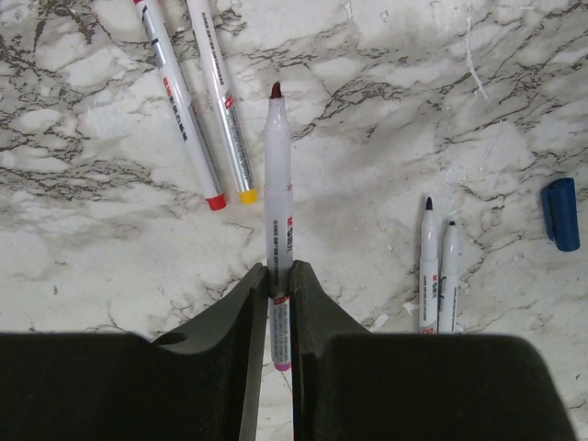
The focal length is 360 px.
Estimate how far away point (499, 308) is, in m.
0.223
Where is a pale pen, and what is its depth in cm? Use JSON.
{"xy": [277, 175], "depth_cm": 11.0}
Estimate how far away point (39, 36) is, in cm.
16.9
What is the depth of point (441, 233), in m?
0.206
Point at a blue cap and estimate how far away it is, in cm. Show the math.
Location: (560, 214)
Edge pixels: (556, 179), (563, 251)
Size in pixels = √((563 - 556)² + (251 - 179)²) = 72 px
True size ≈ 4.1 cm
Distance = focal length × true size / size in pixels = 360 × 4.1 / 72 = 20.5 cm
